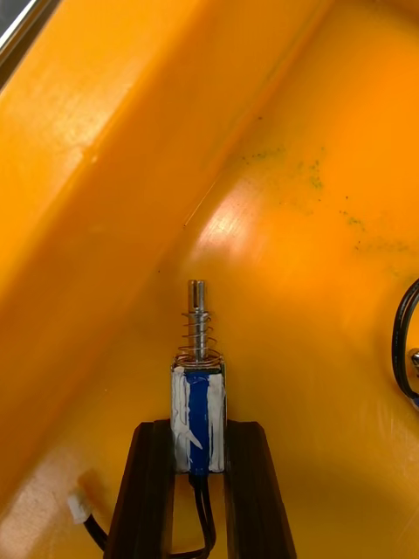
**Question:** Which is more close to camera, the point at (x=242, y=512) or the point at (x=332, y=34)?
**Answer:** The point at (x=242, y=512)

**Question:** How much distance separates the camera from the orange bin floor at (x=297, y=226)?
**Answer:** Approximately 108 mm

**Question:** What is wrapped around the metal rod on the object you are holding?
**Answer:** A thin coil spring

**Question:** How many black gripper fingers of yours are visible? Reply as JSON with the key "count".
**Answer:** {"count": 2}

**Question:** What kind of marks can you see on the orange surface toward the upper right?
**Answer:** Small greenish smudges and specks

